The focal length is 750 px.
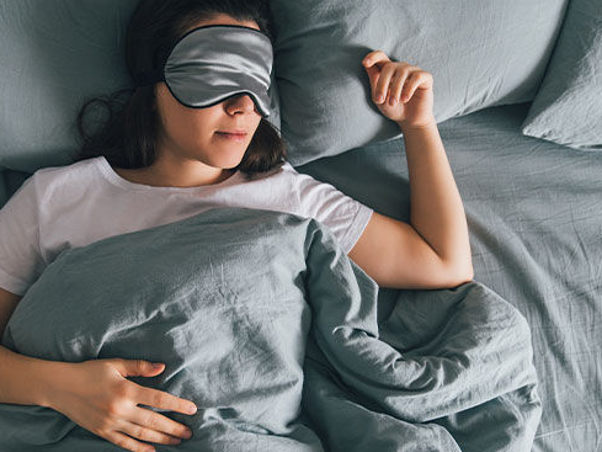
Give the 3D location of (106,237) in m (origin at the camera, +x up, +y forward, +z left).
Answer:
(-0.02, 1.04, 0.27)

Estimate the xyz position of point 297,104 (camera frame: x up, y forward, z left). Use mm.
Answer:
(189, 1163, 6)

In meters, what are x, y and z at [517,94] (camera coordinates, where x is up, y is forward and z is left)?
(0.22, 1.25, -0.36)

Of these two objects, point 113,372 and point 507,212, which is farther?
point 507,212

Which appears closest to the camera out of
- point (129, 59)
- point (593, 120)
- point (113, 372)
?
point (113, 372)

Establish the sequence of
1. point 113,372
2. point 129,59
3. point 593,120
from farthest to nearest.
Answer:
point 593,120 > point 129,59 > point 113,372

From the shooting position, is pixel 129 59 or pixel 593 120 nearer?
pixel 129 59

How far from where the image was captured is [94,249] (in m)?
0.96

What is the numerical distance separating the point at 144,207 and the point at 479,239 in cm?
55

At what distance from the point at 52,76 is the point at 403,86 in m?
0.51

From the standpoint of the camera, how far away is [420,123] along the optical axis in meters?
1.15

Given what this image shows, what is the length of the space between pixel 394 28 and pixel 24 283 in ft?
2.15

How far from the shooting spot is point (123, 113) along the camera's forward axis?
1.09m

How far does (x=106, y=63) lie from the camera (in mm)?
1087

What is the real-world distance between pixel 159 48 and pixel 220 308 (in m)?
0.37

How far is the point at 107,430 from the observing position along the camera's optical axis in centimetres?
88

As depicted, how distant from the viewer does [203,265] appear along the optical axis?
927 mm

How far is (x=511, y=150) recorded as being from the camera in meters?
1.31

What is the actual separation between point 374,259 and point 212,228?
0.27 m

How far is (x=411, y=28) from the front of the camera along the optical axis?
1.13 meters

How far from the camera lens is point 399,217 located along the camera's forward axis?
1224 millimetres

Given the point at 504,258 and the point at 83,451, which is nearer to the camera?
the point at 83,451

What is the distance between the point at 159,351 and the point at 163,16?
1.48ft
